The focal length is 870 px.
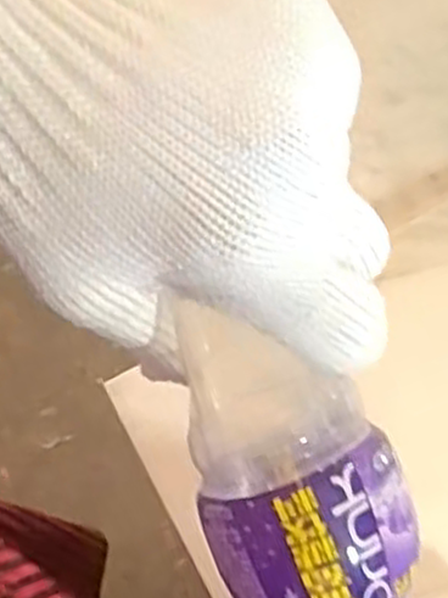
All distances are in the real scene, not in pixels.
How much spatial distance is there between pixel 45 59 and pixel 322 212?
6.9cm

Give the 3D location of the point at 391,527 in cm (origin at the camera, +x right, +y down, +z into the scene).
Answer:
(4.4, 6.0, 22.8)

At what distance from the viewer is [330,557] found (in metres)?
0.221

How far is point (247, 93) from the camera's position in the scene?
18.6 cm

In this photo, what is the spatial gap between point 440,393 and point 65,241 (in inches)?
8.18

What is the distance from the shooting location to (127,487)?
46.10 inches

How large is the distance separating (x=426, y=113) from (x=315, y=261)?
245 mm

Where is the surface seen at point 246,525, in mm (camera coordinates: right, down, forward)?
(6, 58, 225)

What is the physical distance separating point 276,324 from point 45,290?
5.8 cm

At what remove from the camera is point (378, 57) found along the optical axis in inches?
16.69

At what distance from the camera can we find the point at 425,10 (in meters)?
0.442

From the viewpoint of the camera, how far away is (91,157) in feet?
0.607

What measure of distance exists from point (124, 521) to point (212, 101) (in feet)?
3.400

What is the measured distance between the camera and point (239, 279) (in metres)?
0.195

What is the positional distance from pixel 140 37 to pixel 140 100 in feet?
0.046

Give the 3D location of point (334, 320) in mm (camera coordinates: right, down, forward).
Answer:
(26, 5, 206)

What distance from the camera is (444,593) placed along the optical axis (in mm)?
325

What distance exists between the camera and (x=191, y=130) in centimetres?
18.4
